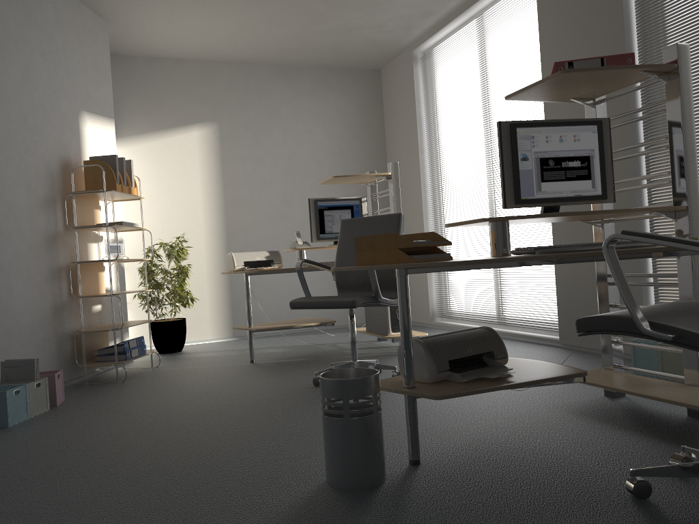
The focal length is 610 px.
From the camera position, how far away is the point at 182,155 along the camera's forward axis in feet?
20.7

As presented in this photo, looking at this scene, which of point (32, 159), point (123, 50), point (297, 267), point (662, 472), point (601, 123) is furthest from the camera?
point (123, 50)

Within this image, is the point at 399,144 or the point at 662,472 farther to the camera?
the point at 399,144

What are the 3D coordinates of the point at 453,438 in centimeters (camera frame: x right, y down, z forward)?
(43, 72, 248)

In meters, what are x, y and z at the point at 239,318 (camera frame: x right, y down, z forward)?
(-1.18, 0.61, 6.50)

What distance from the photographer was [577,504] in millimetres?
1766

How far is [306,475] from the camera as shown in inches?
84.9

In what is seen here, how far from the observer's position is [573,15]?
4.21 m

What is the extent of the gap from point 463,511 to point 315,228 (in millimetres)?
3585

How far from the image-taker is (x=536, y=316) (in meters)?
4.90

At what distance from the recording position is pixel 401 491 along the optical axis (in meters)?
1.95

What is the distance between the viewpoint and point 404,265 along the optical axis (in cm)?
205

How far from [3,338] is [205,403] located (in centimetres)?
137

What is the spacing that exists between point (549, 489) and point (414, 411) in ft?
1.70

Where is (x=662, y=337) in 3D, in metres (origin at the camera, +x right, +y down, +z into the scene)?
(0.81, 0.20, 1.57)

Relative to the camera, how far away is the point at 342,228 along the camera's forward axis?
4173 millimetres

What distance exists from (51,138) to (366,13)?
2.91 meters

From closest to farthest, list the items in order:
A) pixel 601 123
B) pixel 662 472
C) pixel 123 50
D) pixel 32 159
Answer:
pixel 662 472 → pixel 601 123 → pixel 32 159 → pixel 123 50

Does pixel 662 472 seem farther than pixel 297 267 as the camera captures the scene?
No

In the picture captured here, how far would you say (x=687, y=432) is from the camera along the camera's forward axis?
235 centimetres

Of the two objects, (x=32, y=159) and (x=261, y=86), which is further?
(x=261, y=86)

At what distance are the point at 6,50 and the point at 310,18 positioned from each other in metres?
2.60

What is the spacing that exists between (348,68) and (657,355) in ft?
16.1
